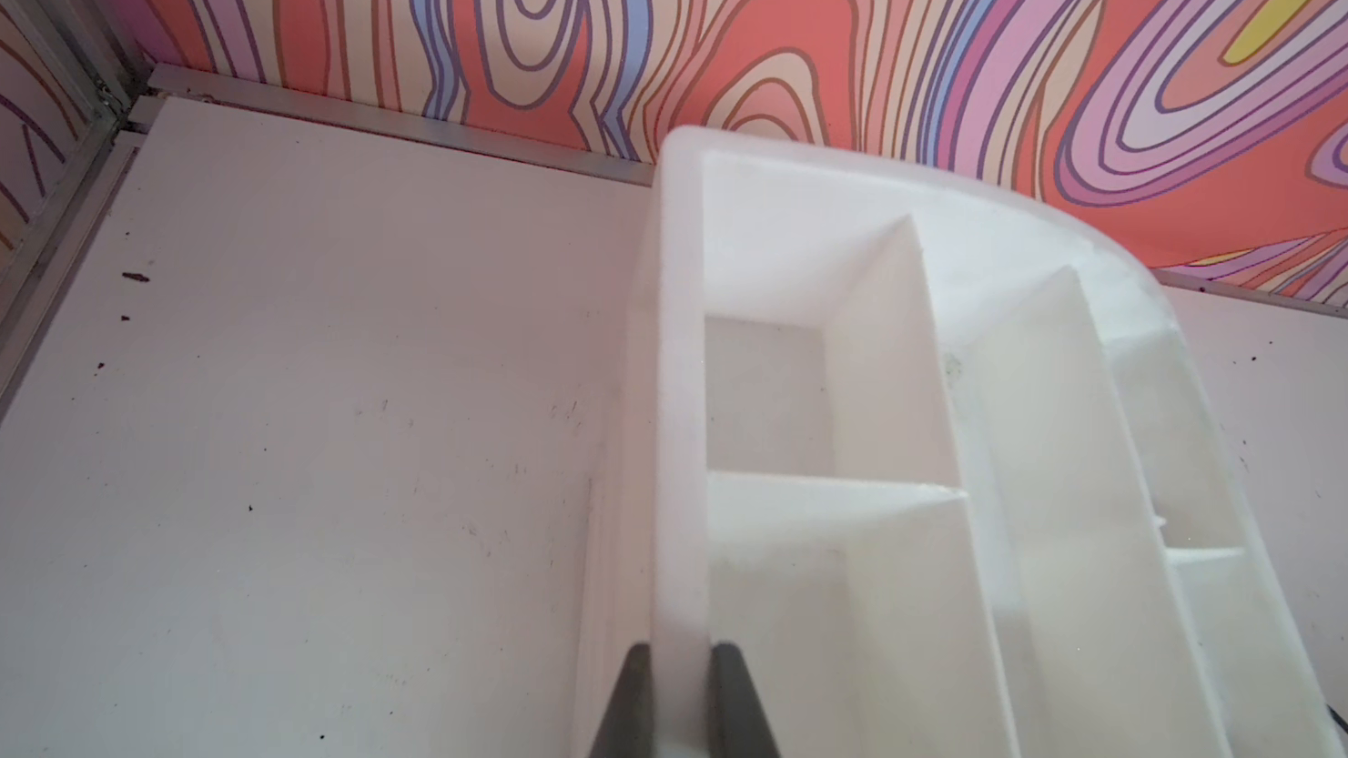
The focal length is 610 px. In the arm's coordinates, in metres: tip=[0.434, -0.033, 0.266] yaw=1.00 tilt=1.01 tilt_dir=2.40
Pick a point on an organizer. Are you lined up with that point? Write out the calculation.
Organizer: at (914, 492)
Going straight down, the gripper lands at: (678, 682)
Gap right in the image ≈ 0.050 m
Gap up in the image ≈ 0.032 m
Image right, in the arm's axes = (cos(yaw), sin(yaw)) = (cos(1.00), sin(1.00)) = (0.540, 0.841)
Image up, in the arm's axes = (-sin(yaw), cos(yaw)) = (-0.841, 0.540)
Move = gap right × image right + gap up × image up = 0.050 × (0.540, 0.841) + 0.032 × (-0.841, 0.540) = (0.000, 0.059) m
Target = tip + move = (0.434, -0.033) + (0.000, 0.059) = (0.434, 0.026) m
Length of the move = √(0.000² + 0.059²) = 0.059 m
Lined up (within 0.02 m)? 0.059 ≥ 0.02, so no
